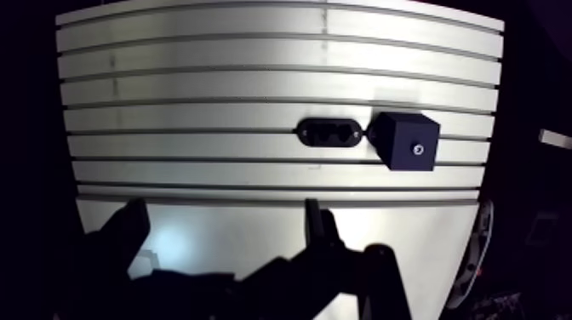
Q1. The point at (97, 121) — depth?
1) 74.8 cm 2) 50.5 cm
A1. 2

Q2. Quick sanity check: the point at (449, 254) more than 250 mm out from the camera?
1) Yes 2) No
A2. 1

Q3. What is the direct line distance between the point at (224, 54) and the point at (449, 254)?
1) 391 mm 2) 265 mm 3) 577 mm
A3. 3

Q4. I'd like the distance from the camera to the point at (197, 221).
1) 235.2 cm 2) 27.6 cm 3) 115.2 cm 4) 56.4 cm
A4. 4

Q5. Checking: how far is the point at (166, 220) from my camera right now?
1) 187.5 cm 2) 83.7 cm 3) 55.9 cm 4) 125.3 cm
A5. 3

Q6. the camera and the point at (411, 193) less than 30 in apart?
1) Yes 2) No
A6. 1

